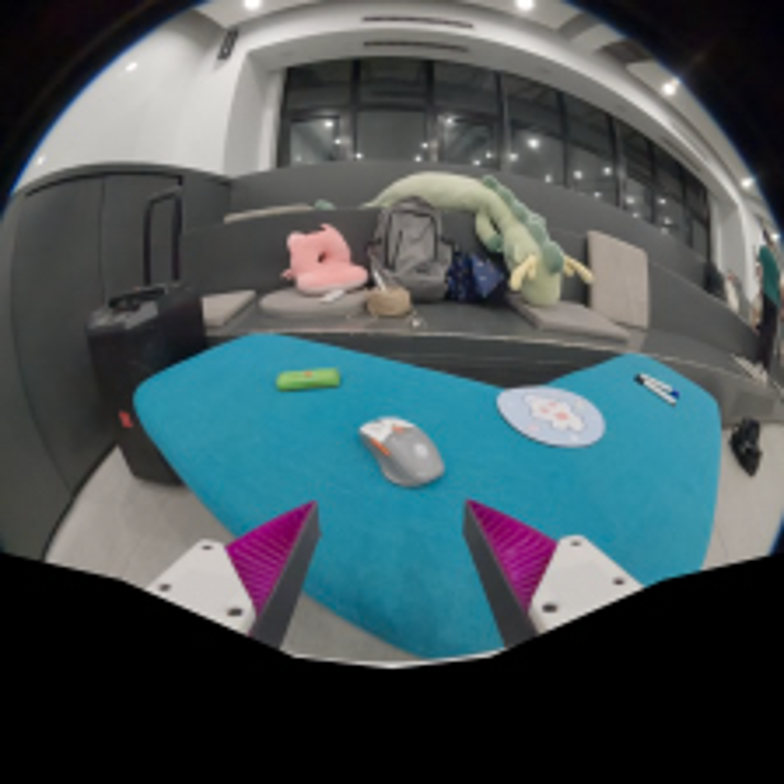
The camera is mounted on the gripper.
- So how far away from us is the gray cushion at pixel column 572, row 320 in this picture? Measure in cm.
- 100.0cm
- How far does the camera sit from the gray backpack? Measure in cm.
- 110.6cm
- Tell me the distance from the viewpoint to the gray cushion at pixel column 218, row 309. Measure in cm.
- 96.6cm
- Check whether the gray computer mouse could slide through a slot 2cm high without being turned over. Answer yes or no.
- No
